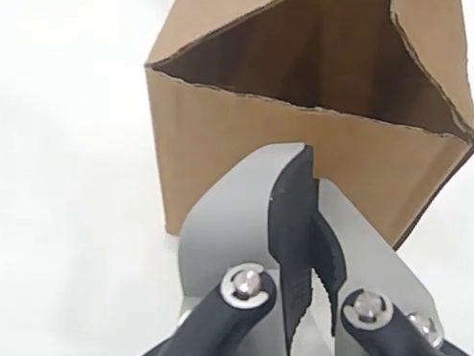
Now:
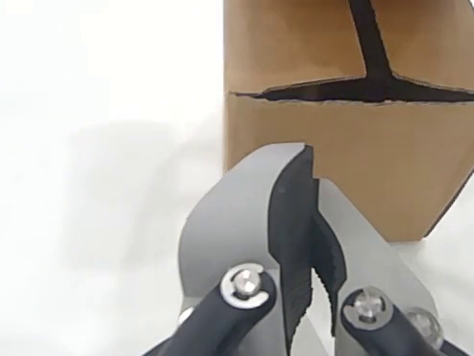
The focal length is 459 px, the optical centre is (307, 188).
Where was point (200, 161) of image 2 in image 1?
[116, 291]
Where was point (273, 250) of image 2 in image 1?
on the gripper
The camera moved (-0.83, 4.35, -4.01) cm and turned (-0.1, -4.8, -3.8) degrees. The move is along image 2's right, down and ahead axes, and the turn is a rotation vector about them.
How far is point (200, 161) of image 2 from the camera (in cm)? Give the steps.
Match in image 1: (116, 291)
Lens distortion: small
Corrected for the turn = (116, 291) rotated by (0.1, 4.8, 3.8) degrees = (154, 276)
Disparity in y = 276 - 161 = 115 px
Pixels from centre = 276 - 188 = 88 px
Depth = (focal length × move down - pixels from centre × move ahead) / disparity = (459 × 4.35 - 88 × (-4.01)) / 115 = (1996.65 - (-352.88)) / 115 = 2349.53 / 115 = 20.4 cm
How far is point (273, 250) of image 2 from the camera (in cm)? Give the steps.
Match in image 1: it moves with the camera, so can't triangulate
Depth ≈ 9.3 cm
